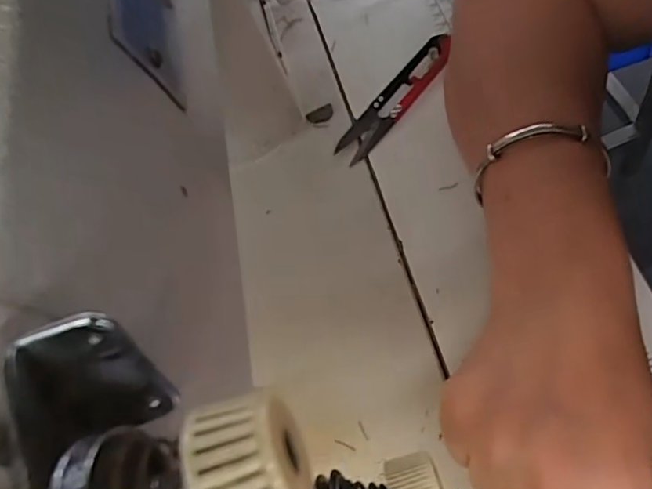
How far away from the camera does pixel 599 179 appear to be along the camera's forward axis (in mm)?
224

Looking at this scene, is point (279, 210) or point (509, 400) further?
point (279, 210)

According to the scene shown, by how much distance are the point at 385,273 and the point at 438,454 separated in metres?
0.100

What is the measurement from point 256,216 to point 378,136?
8.8 cm

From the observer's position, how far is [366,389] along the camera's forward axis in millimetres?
274

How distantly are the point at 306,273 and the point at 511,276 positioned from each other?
0.127 metres

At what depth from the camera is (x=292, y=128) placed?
0.360 m

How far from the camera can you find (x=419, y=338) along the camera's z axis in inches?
10.97

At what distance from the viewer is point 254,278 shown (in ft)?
1.023

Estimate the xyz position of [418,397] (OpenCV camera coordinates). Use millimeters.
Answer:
(45, 75, 264)

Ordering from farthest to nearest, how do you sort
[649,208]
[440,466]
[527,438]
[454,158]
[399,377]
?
1. [649,208]
2. [454,158]
3. [399,377]
4. [440,466]
5. [527,438]

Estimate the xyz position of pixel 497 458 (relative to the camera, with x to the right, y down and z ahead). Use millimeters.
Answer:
(58, 74, 180)

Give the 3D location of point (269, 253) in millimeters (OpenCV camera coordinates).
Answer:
(-31, 5, 318)

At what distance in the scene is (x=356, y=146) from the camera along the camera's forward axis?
34.0cm

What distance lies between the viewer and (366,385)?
27.5 centimetres

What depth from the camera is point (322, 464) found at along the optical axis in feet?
0.847

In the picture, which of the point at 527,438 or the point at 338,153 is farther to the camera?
the point at 338,153

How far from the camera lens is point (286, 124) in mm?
354

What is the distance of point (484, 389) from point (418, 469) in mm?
67

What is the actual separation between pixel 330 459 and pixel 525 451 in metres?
0.110

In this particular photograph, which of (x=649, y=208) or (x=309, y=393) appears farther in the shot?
(x=649, y=208)

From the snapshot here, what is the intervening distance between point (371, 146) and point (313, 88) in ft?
0.201

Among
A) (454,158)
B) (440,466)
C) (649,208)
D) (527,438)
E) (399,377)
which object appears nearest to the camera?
(527,438)
